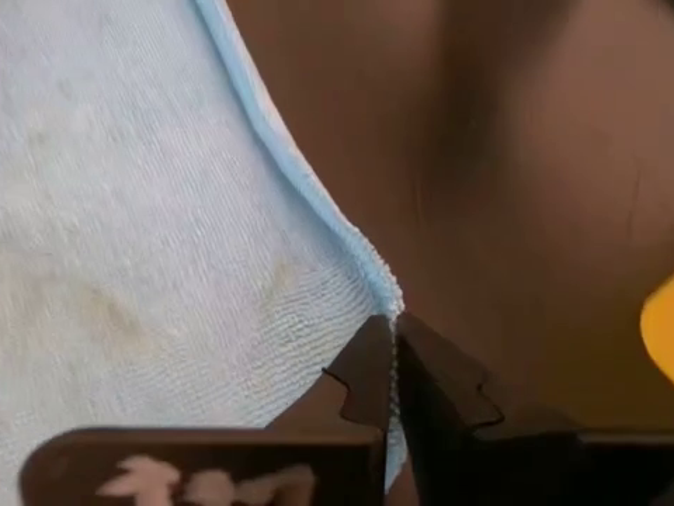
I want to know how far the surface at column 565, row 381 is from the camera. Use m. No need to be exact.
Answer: 0.16
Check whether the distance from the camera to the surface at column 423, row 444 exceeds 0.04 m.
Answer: yes
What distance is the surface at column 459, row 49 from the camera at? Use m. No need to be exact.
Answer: 0.24
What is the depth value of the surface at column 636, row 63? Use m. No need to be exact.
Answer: 0.25
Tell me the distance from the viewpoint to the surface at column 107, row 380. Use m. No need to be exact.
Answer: 0.15
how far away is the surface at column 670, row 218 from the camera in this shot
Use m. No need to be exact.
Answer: 0.20
